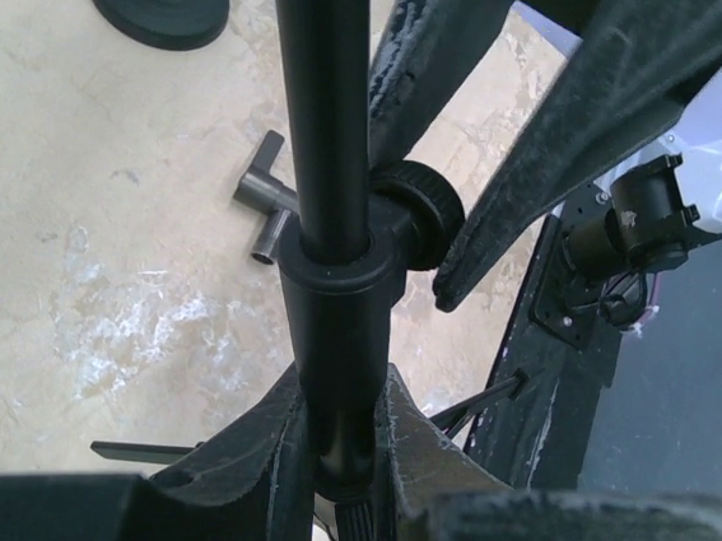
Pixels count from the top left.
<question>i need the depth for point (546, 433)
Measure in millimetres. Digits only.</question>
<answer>477</answer>
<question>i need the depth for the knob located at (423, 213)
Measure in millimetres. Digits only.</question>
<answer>99</answer>
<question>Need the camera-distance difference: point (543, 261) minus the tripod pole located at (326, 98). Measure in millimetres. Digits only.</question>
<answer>475</answer>
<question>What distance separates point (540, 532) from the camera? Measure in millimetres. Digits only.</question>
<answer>32</answer>
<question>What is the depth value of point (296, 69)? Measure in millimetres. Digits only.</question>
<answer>65</answer>
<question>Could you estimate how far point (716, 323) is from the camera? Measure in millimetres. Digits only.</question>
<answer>632</answer>
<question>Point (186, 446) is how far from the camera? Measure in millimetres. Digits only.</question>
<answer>359</answer>
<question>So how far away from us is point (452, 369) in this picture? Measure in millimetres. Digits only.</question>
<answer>466</answer>
